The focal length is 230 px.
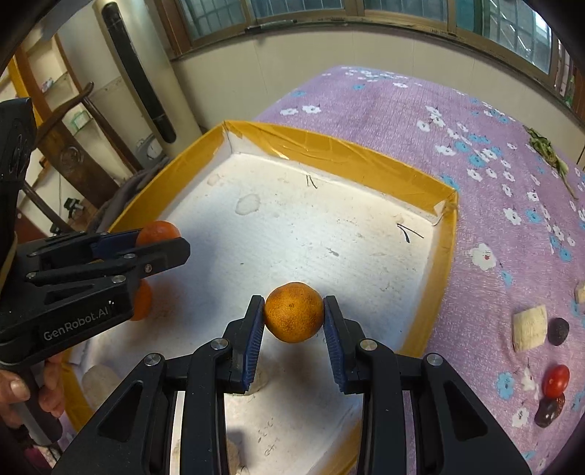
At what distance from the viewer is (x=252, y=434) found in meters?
0.100

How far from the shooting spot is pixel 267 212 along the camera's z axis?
18.3 centimetres

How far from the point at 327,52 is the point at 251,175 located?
3.579ft

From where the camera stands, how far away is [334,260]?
15.4cm

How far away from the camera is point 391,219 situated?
164mm

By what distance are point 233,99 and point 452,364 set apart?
1.726 m

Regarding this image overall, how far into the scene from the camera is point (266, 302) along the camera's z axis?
109mm

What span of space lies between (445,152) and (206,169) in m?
0.269

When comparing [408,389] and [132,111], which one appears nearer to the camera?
[408,389]

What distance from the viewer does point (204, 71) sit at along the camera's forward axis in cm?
116.4

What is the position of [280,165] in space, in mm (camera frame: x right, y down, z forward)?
(-9, -75, 208)

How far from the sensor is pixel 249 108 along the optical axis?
134.8 cm

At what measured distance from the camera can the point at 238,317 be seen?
0.142m

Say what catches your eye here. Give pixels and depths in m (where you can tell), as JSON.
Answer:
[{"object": "purple flowered tablecloth", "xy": [494, 153]}, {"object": "tray", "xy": [201, 292], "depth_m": 0.154}, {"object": "paler orange tangerine", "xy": [293, 312], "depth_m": 0.100}, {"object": "red tomato", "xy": [556, 381]}]

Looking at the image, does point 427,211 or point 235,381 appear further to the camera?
point 427,211

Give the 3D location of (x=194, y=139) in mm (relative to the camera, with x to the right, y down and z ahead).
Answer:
(-778, -839, 1559)

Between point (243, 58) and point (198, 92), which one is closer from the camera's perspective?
point (243, 58)

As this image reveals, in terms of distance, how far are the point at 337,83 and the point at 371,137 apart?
0.193 metres
